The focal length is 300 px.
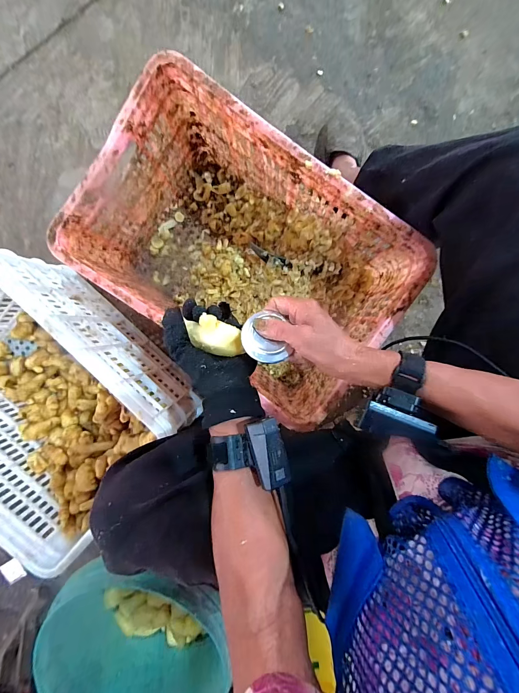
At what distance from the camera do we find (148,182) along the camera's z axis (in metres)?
0.568

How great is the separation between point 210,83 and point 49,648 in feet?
2.969

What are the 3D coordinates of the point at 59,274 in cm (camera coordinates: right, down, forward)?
(-45.1, -16.3, 67.1)

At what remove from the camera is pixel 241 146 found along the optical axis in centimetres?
52.0

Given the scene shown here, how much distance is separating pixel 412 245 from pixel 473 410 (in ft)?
0.909

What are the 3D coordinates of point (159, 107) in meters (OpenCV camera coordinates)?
(-0.164, -0.392, 0.488)

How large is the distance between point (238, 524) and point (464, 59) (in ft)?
3.353

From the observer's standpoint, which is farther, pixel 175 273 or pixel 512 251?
pixel 175 273

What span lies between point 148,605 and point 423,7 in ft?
4.520

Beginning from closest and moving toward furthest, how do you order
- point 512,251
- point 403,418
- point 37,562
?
point 403,418
point 512,251
point 37,562

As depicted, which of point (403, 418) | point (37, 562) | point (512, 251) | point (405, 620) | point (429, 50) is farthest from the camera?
point (429, 50)

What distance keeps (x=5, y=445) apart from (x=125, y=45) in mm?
932

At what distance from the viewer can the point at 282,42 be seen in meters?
0.674

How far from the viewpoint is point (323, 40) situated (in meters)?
0.669

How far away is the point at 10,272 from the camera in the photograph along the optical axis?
0.521 metres

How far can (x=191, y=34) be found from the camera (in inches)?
26.75

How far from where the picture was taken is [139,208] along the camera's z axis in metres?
0.599

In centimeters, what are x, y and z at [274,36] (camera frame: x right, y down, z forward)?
(3.5, -70.1, 67.3)

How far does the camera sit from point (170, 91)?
0.488 metres

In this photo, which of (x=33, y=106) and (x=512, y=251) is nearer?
(x=512, y=251)

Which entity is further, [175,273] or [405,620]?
[175,273]

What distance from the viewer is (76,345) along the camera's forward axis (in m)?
0.490

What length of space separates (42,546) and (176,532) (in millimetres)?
405
